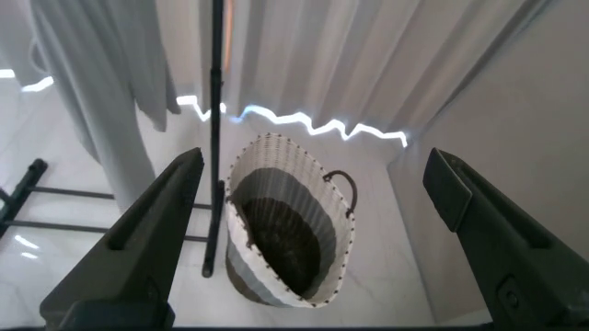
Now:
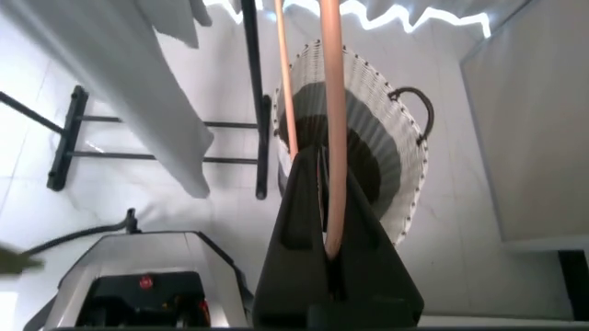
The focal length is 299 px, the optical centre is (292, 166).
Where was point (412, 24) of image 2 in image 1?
[348, 134]
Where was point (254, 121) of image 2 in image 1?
[208, 202]
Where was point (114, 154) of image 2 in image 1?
[59, 226]
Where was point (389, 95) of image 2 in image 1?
[324, 177]
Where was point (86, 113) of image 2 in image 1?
[39, 185]
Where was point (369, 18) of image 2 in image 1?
[314, 127]
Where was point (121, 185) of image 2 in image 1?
[58, 258]
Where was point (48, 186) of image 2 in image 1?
out of view
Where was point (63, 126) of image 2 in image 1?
[10, 194]
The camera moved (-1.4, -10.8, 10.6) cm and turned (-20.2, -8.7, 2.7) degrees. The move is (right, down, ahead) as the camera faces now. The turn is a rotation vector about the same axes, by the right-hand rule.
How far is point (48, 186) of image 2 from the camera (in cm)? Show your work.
In image 1: out of view, so can't triangulate
Depth by eye ≈ 103.3 cm
